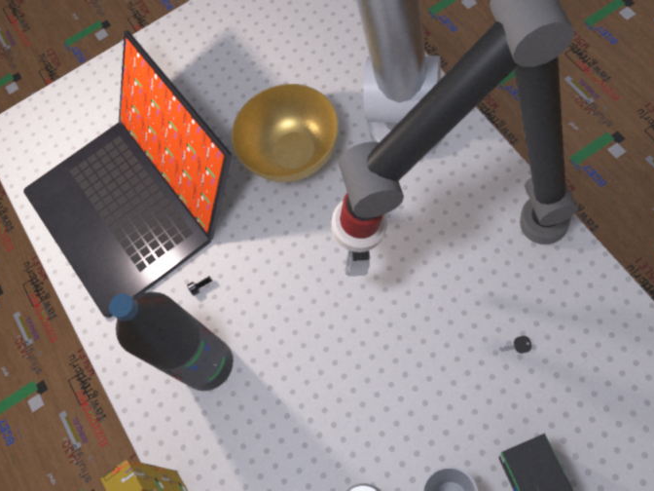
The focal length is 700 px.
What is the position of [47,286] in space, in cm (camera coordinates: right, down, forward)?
(-86.2, 12.8, 222.3)

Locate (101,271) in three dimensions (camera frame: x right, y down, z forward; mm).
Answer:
(-387, 44, 1233)

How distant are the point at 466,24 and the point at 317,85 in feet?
3.943

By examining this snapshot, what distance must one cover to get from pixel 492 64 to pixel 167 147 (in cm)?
70.3

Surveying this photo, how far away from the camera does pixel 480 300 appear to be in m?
1.105

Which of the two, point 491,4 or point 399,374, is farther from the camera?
point 399,374

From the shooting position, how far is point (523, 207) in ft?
3.666

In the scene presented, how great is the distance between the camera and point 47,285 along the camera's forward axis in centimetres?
222.4

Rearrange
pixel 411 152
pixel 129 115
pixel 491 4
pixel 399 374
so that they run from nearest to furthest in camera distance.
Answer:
pixel 491 4
pixel 411 152
pixel 399 374
pixel 129 115

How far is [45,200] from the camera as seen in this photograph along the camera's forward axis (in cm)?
131.1

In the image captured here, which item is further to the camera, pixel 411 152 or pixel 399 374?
pixel 399 374

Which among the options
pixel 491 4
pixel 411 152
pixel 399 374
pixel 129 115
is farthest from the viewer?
pixel 129 115

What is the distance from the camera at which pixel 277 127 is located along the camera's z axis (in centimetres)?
128.6

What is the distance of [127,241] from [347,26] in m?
0.579

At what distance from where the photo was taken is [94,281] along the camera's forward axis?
1.228 meters

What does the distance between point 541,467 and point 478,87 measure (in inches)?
20.69

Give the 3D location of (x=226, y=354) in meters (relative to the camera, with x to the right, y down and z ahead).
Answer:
(-0.157, 0.170, 1.108)

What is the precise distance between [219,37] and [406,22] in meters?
0.596

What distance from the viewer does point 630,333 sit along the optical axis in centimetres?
104.3

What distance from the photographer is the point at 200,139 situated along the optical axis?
3.691 feet

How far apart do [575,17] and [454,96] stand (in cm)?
181.3

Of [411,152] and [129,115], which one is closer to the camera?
[411,152]

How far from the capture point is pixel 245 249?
47.77 inches
